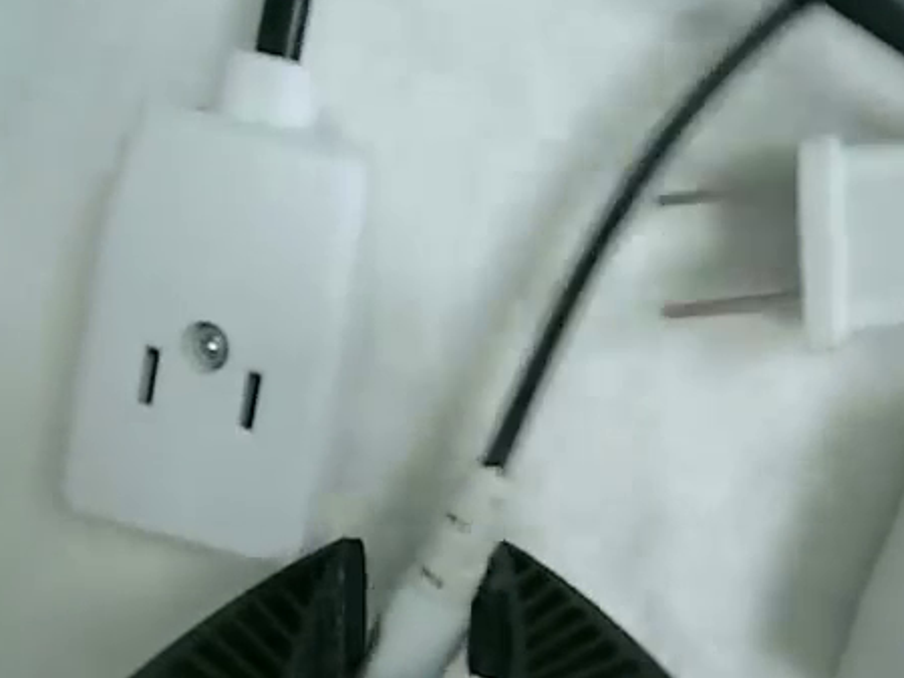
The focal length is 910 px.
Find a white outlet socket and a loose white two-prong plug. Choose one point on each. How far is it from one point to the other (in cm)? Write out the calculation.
White outlet socket: pixel (214, 341), depth ≈ 11.8 cm
Loose white two-prong plug: pixel (878, 230), depth ≈ 10.2 cm
Difference in the image plane ≈ 7.9 cm
Depth difference = 11.8 - 10.2 = 1.6 cm
Distance = sqrt(difference in the image plane^2 + depth difference^2) = sqrt(7.9^2 + 1.6^2) = 8.1 cm
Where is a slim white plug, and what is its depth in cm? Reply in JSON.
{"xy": [401, 672], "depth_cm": 11.9}
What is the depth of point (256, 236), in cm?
11.3
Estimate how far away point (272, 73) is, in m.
0.111
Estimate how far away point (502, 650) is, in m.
0.111
